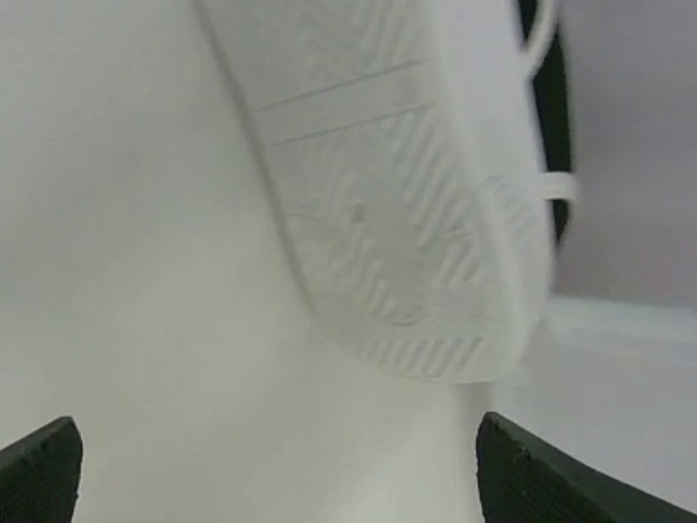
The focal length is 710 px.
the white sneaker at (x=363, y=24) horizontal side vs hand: Right.
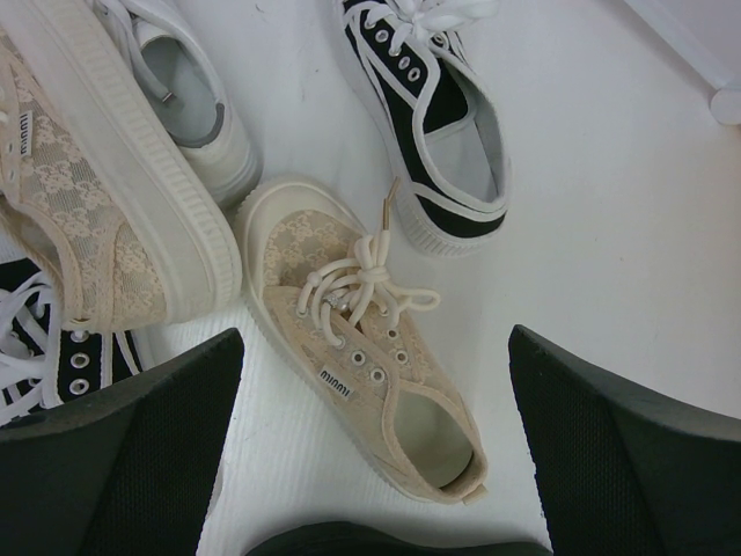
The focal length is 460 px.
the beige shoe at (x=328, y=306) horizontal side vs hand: Left.
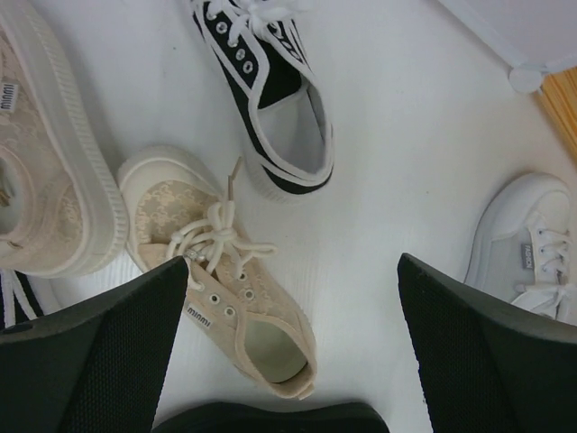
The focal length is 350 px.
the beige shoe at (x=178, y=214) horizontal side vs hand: Left.
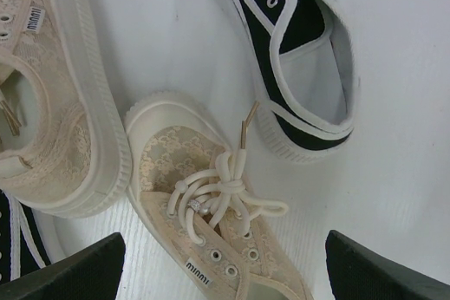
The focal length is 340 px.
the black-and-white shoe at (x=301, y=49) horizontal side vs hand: Right.
